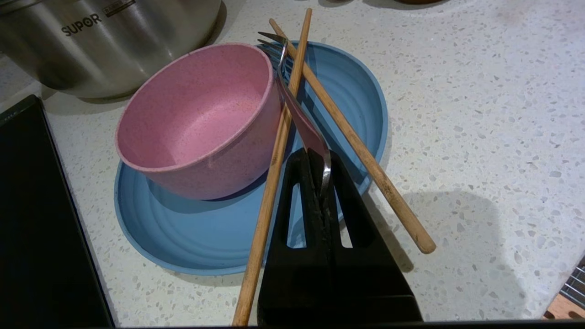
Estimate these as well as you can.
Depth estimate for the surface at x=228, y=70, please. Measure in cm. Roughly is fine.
Its depth is about 25 cm.

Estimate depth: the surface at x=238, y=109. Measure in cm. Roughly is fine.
It's roughly 26 cm from the lens.

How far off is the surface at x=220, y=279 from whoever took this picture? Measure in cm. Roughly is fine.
The depth is 18 cm.

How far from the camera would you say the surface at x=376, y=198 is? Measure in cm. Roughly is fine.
The depth is 19 cm.

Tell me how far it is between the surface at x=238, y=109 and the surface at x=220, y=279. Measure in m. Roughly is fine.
About 0.14 m, straight-line.

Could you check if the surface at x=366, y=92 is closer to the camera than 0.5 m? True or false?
true

